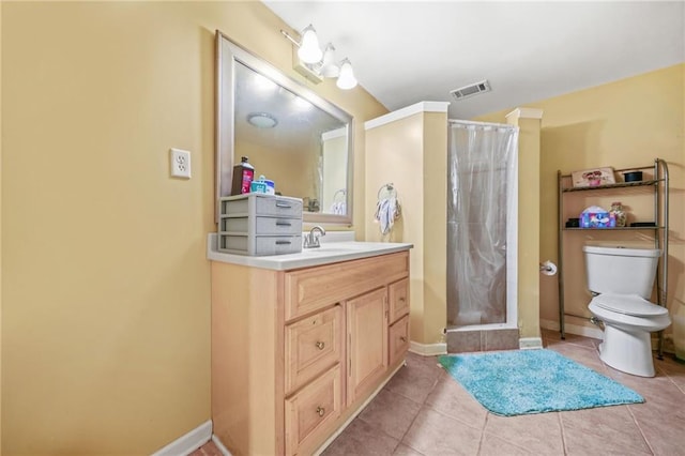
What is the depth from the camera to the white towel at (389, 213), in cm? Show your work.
Edge pixels: (387, 198), (387, 234)
True size parallel to the image plane ≈ 28.8 cm
Size in pixels = 234 - 198 = 36 px
Focal length ≈ 250 px
Depth = focal length · true size / size in pixels = 250 · 28.8 / 36 = 200.0 cm
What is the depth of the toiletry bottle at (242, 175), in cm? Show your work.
Edge pixels: (244, 156), (241, 194)
True size parallel to the image plane ≈ 17.6 cm
Size in pixels = √((244 - 241)² + (194 - 156)²) = 38 px
Depth = focal length · true size / size in pixels = 250 · 17.6 / 38 = 115.8 cm
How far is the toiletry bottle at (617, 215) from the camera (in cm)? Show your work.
Edge pixels: (614, 201), (623, 226)
True size parallel to the image plane ≈ 21.0 cm
Size in pixels = √((623 - 614)² + (226 - 201)²) = 27 px
Depth = focal length · true size / size in pixels = 250 · 21.0 / 27 = 194.4 cm
